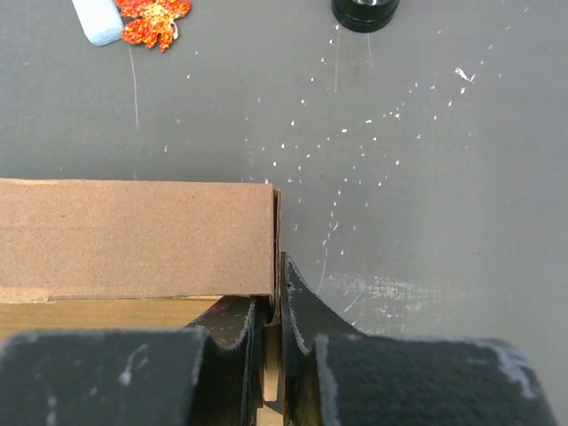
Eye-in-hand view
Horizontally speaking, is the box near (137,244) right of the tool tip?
No.
